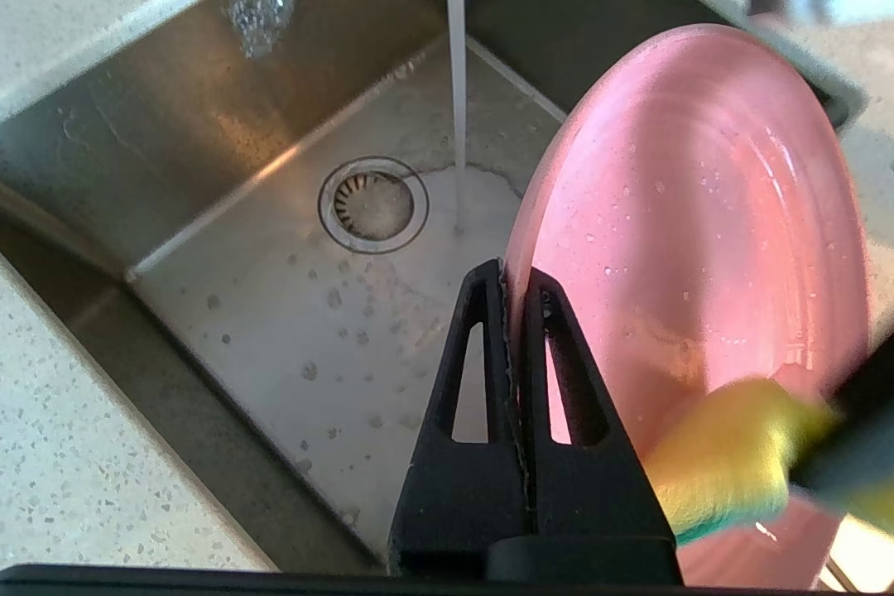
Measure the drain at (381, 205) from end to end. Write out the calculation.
Physical span: about 11.9 cm
Opposite edges: (319, 205), (428, 205)
Span in the image = 428 - 319 = 109 px
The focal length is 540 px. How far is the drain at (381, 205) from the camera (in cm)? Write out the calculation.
Depth = focal length * physical span / span in the image = 540 * 11.9 / 109 = 59.0 cm
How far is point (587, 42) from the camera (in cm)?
53.8
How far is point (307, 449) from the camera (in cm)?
49.0
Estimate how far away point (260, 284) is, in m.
0.55
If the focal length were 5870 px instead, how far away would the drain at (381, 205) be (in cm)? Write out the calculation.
Depth = focal length * physical span / span in the image = 5870 * 11.9 / 109 = 640.9 cm
